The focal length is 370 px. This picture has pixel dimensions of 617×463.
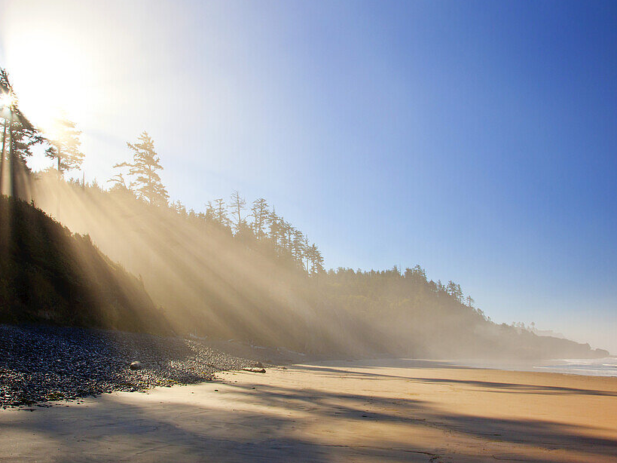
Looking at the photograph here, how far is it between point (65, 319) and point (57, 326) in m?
1.42

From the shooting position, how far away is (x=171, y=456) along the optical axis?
485cm

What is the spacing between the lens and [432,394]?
1483cm

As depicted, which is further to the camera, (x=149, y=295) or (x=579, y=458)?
(x=149, y=295)

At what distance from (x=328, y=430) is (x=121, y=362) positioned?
12111mm

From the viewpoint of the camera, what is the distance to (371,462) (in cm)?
524

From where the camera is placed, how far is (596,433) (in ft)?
27.8

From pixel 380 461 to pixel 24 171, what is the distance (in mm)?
42218

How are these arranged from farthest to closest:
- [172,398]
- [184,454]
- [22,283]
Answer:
1. [22,283]
2. [172,398]
3. [184,454]

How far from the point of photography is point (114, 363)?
590 inches

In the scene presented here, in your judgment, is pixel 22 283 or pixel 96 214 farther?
pixel 96 214

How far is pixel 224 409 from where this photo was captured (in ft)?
29.3

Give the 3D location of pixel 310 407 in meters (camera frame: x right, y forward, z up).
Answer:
(0.01, 10.06, -4.87)

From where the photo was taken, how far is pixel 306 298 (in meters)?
68.3

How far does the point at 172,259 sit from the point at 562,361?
81.3 metres

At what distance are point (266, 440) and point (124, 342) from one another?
1723 centimetres

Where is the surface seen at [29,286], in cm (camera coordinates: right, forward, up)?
(-1495, 1858, -298)

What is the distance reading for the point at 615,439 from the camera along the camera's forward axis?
313 inches

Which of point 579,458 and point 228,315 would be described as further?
point 228,315

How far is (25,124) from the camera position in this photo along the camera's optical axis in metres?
31.8

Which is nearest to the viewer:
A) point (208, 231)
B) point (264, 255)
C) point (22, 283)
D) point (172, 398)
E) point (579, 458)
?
point (579, 458)

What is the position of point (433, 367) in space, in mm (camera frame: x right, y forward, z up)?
(13227, 40140, -14656)

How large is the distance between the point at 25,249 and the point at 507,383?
29.2 meters
